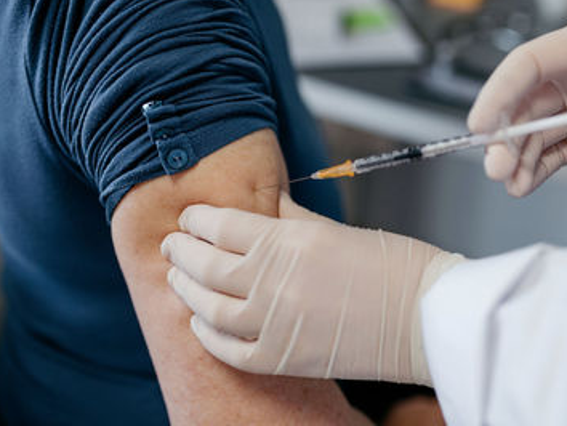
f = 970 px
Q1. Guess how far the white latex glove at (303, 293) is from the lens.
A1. 53.6 cm.

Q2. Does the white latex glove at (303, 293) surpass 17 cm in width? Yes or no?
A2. No.

